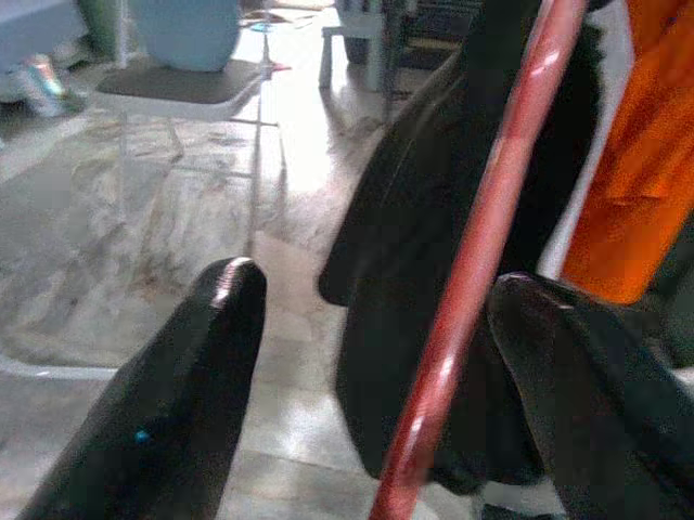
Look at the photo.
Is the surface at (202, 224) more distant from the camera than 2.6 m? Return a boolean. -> false
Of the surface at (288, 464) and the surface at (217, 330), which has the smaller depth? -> surface at (217, 330)
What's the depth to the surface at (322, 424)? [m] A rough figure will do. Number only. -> 0.91
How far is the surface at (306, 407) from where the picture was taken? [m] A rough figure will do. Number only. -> 0.93
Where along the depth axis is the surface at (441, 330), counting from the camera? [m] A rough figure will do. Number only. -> 0.10
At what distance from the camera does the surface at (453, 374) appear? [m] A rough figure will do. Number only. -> 0.10
